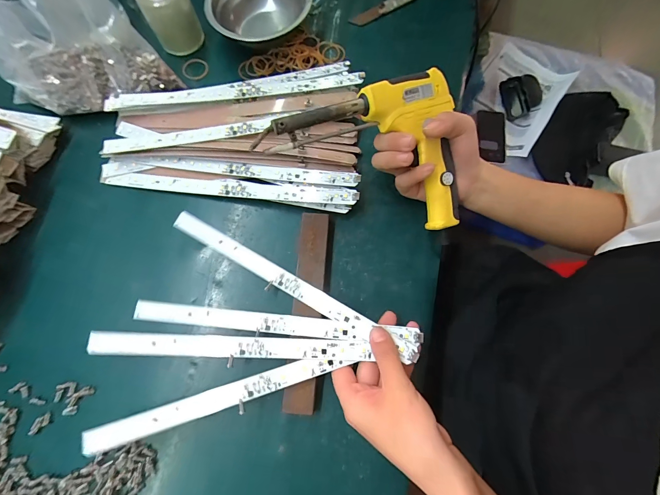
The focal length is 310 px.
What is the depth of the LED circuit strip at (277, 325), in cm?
30.0
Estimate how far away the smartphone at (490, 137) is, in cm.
75.6
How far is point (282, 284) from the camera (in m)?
0.31
